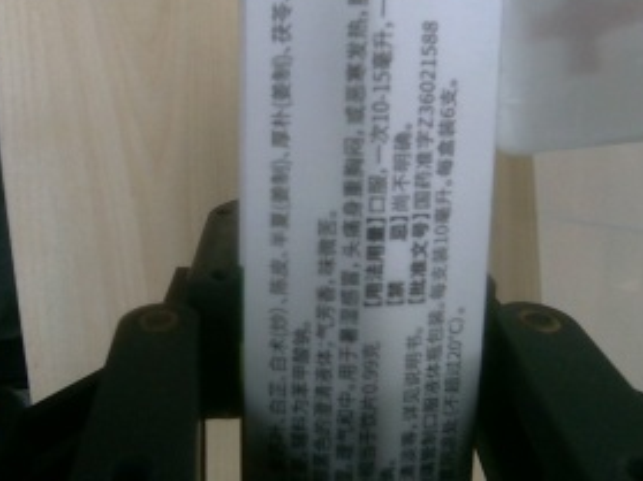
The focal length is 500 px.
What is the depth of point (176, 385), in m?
0.060
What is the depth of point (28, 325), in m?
0.207
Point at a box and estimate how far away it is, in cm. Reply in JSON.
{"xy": [372, 205], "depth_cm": 6.2}
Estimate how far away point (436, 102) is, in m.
0.060
